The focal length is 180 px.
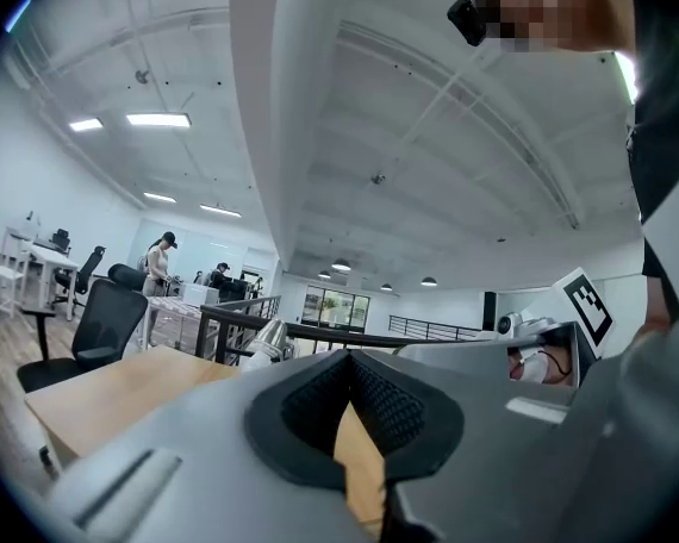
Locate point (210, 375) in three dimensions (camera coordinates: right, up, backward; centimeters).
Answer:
(-60.8, -49.3, -68.7)

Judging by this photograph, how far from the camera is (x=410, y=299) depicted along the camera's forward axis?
661.1cm

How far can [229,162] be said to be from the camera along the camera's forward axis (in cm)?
316.2

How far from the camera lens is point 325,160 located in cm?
294.9

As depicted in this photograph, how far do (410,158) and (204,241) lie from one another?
552.8 cm

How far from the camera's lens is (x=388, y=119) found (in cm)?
191.3

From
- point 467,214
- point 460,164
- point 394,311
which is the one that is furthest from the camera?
point 394,311

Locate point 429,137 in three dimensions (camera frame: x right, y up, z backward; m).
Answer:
(1.273, 1.919, -2.014)

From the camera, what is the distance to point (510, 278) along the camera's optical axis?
12.736 feet

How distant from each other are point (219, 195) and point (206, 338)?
504.6 centimetres

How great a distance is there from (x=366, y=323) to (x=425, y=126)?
652.5 cm

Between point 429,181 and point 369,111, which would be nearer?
point 369,111

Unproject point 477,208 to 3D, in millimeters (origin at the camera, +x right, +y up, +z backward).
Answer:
(3011, 1358, -3197)

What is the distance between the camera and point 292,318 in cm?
697.4

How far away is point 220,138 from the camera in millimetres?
2497

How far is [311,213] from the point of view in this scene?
511.3 cm

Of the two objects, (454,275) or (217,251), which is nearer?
(217,251)

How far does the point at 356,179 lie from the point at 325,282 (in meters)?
4.597

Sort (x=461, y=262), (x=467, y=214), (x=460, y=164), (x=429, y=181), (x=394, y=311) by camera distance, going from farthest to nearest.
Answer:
1. (x=394, y=311)
2. (x=461, y=262)
3. (x=467, y=214)
4. (x=429, y=181)
5. (x=460, y=164)

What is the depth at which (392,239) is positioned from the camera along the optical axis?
5.764 meters

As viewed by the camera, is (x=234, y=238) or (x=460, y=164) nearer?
(x=460, y=164)

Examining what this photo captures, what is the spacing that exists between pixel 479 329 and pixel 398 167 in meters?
5.415

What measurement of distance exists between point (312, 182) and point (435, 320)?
584.1cm
